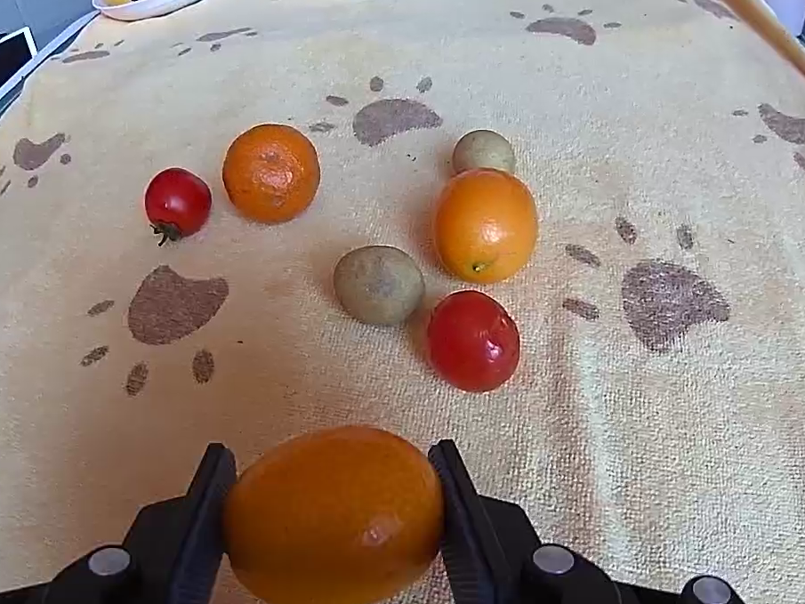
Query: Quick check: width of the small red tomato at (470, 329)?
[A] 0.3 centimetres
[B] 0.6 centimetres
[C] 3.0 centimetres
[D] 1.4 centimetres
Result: [C]
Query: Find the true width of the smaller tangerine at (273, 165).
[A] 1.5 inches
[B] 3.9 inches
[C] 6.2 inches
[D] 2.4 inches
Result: [A]
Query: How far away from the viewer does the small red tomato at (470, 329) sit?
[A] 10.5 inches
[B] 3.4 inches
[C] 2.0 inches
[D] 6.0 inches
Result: [D]
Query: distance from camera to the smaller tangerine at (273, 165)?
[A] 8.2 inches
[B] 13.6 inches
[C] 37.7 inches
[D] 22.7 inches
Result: [A]
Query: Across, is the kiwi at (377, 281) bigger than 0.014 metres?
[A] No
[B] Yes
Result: [B]
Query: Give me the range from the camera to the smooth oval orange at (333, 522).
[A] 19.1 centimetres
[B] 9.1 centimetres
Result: [B]
